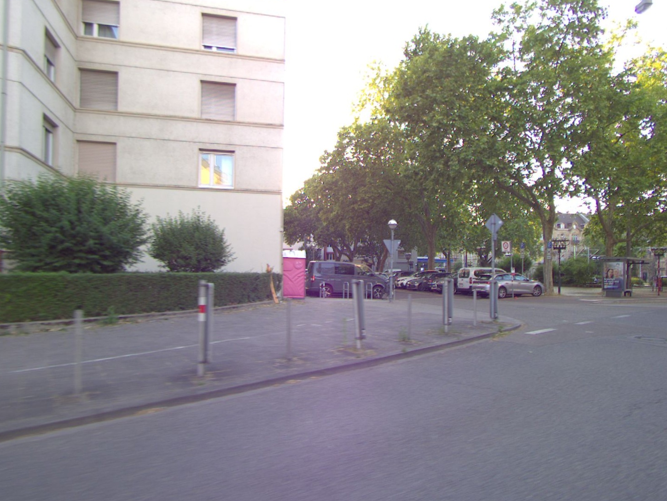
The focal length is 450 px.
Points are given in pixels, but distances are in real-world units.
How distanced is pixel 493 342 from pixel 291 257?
13.9 meters

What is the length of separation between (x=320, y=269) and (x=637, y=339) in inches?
668

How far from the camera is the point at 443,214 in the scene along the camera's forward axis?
4383 centimetres

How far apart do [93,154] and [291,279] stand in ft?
33.5

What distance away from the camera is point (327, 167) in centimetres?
4052

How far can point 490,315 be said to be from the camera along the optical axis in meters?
12.6

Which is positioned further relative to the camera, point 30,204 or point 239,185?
point 239,185

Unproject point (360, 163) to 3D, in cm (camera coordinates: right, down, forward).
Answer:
(245, -767, 4192)

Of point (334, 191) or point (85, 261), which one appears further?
point (334, 191)

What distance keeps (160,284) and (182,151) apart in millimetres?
10332

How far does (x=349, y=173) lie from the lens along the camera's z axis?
4917 cm

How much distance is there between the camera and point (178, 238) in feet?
48.2

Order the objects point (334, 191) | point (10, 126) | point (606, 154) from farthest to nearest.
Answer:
point (334, 191) > point (606, 154) > point (10, 126)

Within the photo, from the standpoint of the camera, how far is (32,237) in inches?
433

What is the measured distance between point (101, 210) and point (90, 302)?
2563mm

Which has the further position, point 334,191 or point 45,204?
point 334,191

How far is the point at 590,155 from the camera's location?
84.8ft

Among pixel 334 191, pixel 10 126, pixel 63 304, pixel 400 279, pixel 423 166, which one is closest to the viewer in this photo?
pixel 63 304

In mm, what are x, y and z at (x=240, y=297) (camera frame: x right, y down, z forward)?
(-3052, 1487, 14793)

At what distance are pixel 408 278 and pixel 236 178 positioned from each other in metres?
20.3

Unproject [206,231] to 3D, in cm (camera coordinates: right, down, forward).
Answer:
(-429, -62, 1528)

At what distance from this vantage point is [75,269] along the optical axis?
11755 millimetres

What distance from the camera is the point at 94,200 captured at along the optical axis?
11.7 meters
